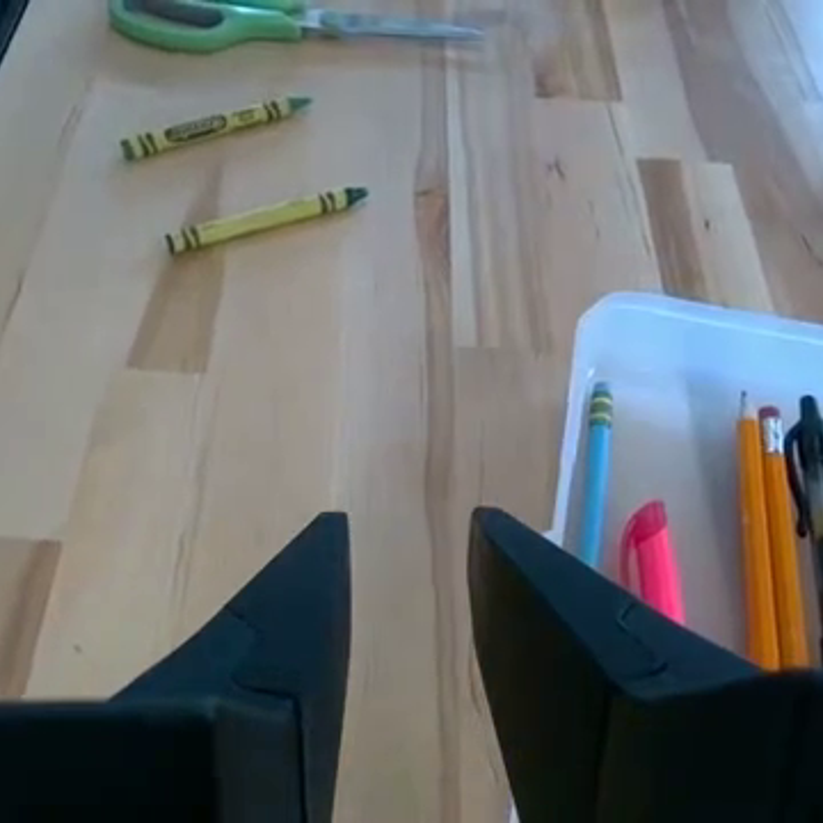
To be in the horizontal centre of the wrist-camera image, the light blue pencil at (602, 401) would need to be nudged to the left.
If the robot picked up the dark pen at (810, 442), it would carry it to the pink pen at (648, 529) by moving it to the left in the frame.
Vertical direction in the photo, the pink pen at (648, 529) to the light blue pencil at (602, 401): up.
